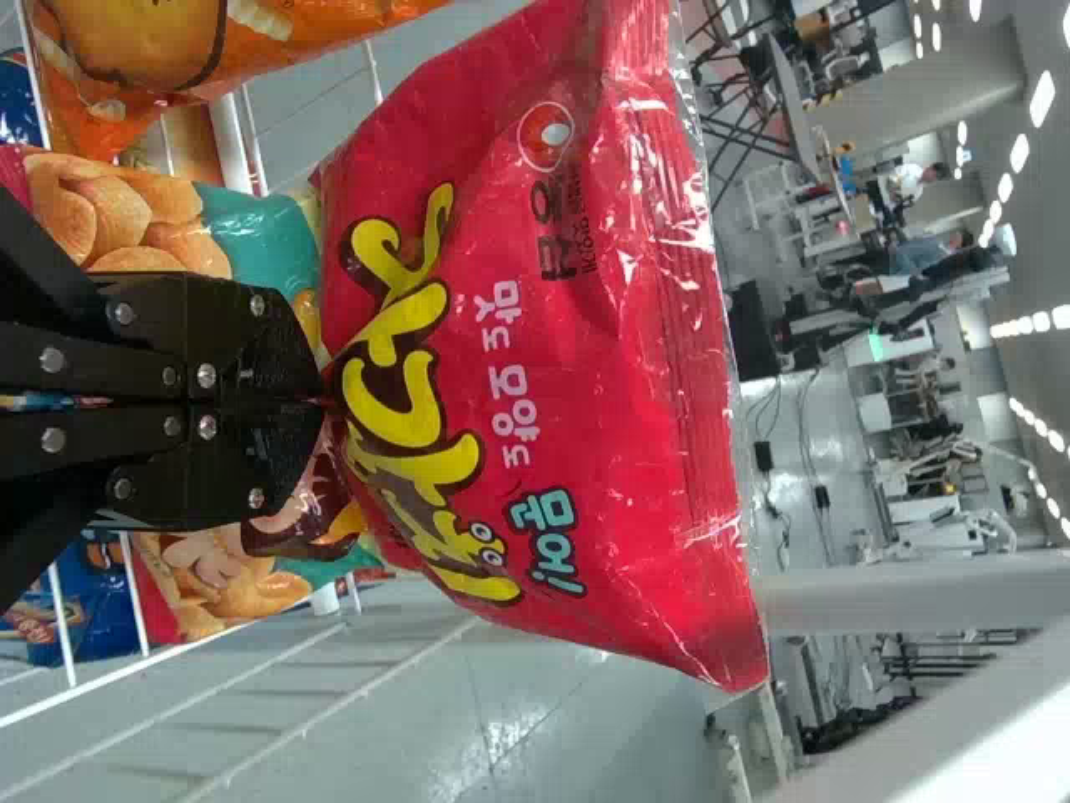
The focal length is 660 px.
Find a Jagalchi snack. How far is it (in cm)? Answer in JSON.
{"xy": [525, 313], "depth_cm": 14.8}
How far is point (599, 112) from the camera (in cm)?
14.1
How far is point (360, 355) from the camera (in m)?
0.16
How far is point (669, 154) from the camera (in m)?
0.15
